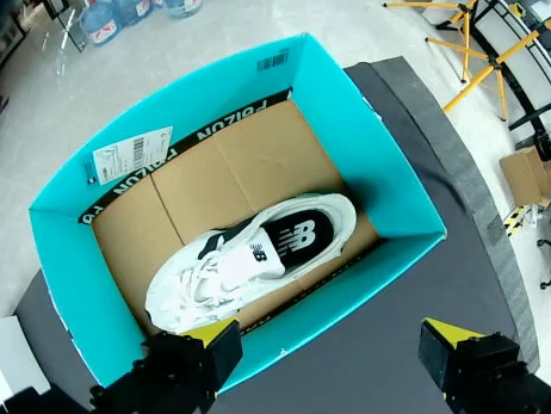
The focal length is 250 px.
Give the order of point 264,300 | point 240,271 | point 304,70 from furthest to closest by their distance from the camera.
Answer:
point 264,300 > point 304,70 > point 240,271

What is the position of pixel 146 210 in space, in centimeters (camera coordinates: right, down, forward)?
(-20.1, 0.1, 35.0)

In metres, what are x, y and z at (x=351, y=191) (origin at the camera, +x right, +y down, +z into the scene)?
(0.112, -0.024, 0.360)

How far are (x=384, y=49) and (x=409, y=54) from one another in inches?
8.29

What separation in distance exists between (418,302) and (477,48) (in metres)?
2.767

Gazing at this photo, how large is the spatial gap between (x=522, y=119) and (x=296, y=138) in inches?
90.81

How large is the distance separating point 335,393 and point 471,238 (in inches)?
15.13

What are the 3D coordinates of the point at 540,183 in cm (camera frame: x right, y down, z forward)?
(183.1, -24.5, 101.1)

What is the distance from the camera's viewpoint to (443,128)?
0.410m

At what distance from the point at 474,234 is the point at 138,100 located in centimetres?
164.3

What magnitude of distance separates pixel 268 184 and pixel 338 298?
0.642 feet

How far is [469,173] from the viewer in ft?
1.298

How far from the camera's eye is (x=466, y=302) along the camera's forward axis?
0.346 m

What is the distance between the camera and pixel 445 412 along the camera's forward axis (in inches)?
11.74

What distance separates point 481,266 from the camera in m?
0.360

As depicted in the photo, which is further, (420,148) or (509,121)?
(509,121)

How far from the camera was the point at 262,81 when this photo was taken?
1.001 ft

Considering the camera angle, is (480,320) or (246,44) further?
(246,44)

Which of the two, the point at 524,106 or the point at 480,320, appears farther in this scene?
the point at 524,106

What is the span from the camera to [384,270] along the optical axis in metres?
0.224

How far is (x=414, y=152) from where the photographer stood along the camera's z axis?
1.294 feet

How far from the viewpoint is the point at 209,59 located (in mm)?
1299

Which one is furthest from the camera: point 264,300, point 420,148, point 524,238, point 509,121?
point 509,121
